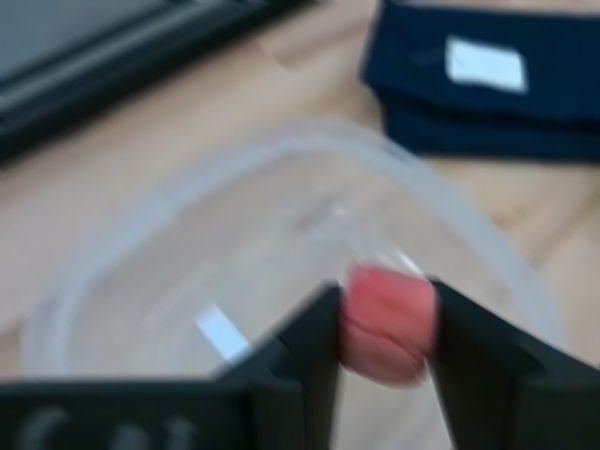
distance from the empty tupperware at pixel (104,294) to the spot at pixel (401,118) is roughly 18.8 cm
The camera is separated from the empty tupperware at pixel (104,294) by 21.0 cm.
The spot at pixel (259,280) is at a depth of 20.3 cm.
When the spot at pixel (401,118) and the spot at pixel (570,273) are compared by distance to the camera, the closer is the spot at pixel (570,273).
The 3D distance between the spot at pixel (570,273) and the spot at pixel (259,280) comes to 15.9 cm.
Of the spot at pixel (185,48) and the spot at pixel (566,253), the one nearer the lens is the spot at pixel (566,253).
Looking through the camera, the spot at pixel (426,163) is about 23.4 cm away.
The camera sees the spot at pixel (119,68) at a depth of 26.9 cm.
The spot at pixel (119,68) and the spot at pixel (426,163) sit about 20.1 cm from each other.
